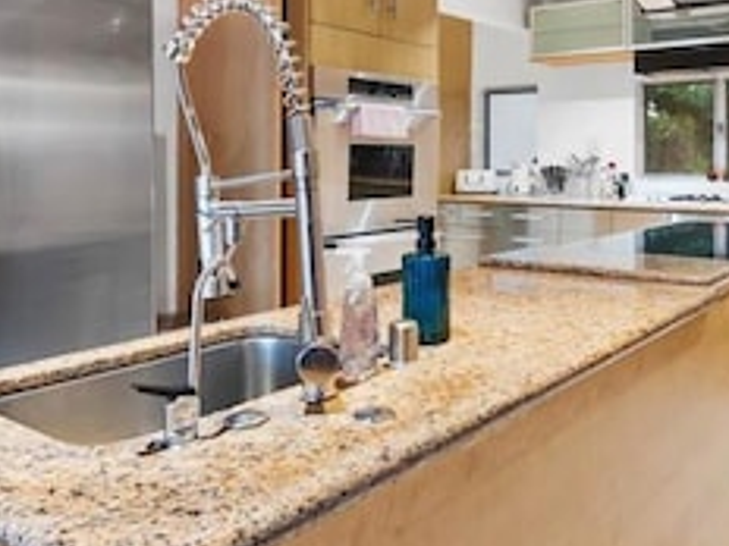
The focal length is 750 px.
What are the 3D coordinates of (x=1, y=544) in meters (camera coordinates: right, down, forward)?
(-0.30, 0.23, 0.84)

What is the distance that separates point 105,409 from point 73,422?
0.05 meters

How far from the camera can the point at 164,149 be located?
3.29 meters

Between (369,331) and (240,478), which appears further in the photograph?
(369,331)

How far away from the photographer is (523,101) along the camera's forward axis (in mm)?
5789

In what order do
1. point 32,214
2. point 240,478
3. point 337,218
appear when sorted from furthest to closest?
point 337,218 > point 32,214 > point 240,478

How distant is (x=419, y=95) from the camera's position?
3.32m

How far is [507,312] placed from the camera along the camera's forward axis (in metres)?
1.50

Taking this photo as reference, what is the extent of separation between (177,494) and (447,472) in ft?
1.02

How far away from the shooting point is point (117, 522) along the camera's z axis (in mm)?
782

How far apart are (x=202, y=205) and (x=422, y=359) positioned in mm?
411

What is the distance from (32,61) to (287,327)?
1.20 meters

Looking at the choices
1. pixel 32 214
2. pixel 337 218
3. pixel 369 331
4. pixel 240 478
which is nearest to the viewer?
pixel 240 478

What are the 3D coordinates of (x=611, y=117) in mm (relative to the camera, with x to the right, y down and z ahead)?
(1830, -1138, 5144)

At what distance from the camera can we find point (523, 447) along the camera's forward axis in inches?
42.5

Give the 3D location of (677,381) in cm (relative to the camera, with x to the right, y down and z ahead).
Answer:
(66, 22, 150)

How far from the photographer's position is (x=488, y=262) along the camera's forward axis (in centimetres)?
214

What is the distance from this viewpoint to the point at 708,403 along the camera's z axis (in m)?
1.66

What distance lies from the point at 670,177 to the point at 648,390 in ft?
13.0

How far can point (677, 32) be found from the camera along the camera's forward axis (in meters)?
4.37

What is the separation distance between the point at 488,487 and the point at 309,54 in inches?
87.1

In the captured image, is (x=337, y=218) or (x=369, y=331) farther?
(x=337, y=218)
